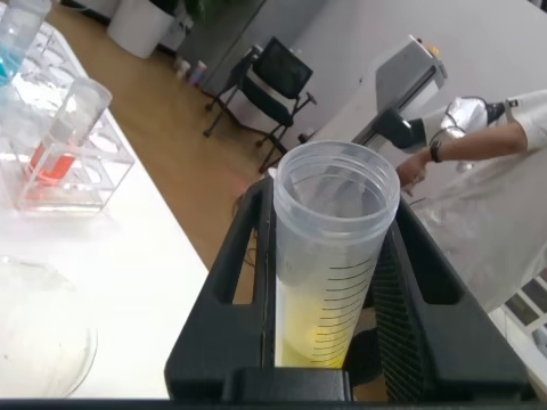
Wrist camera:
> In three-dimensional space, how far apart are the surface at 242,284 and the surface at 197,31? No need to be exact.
That's roughly 2.5 m.
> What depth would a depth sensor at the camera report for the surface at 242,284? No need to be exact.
Around 1.7 m.
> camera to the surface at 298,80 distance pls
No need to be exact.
2.9 m.
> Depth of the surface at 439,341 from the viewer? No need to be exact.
Estimated at 0.1 m.
